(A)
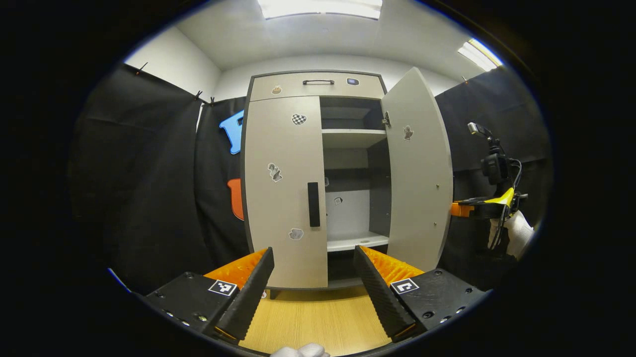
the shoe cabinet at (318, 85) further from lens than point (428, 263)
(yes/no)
yes
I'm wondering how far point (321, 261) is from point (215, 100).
59.7 inches
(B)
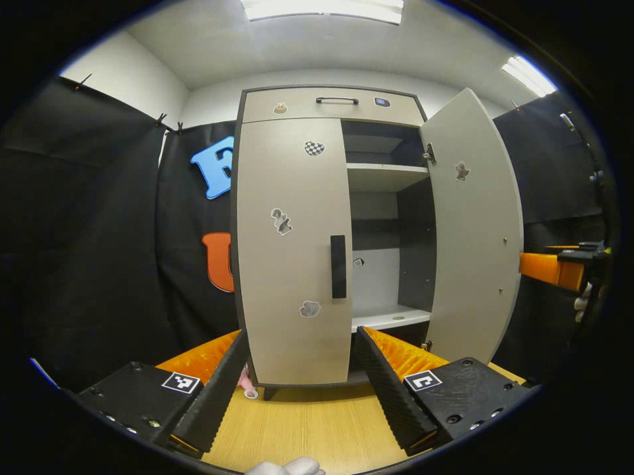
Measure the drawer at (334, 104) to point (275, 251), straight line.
17.6 inches
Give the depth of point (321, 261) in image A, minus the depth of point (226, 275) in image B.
-15.5 inches
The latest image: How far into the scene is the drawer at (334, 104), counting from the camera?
17.6 inches
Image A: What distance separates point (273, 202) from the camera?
18.1 inches
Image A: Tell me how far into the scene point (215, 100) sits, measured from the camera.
39.4 inches
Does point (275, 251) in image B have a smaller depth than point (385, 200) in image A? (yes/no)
yes
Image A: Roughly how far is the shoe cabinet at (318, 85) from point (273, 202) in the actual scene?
18.9 inches
